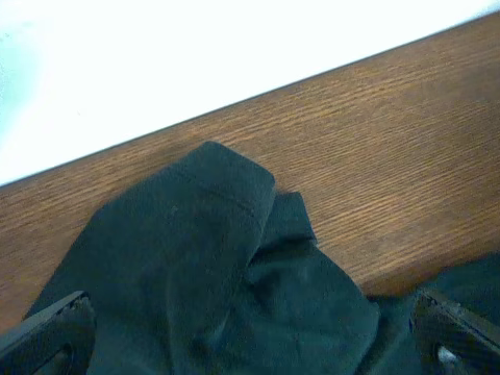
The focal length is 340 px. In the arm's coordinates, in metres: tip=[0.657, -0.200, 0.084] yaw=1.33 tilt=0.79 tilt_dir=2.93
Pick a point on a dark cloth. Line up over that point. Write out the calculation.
Dark cloth: at (223, 297)
Spot straight below the gripper: (258, 306)
Error right in the picture ~ -0.018 m
Error up in the picture ~ 0.004 m
Picture right, in the arm's axes = (cos(yaw), sin(yaw)) = (cos(1.33), sin(1.33)) = (0.238, 0.971)
Picture up, in the arm's axes = (-sin(yaw), cos(yaw)) = (-0.971, 0.238)
Move = error right * picture right + error up * picture up = -0.018 * (0.238, 0.971) + 0.004 * (-0.971, 0.238) = (-0.008, -0.017) m
New position = tip + move = (0.657, -0.200) + (-0.008, -0.017) = (0.649, -0.217) m
Distance to move = sqrt((-0.008)**2 + (-0.017)**2) = 0.019 m
Lined up before moving (within 0.02 m)? 0.019 < 0.02, so yes
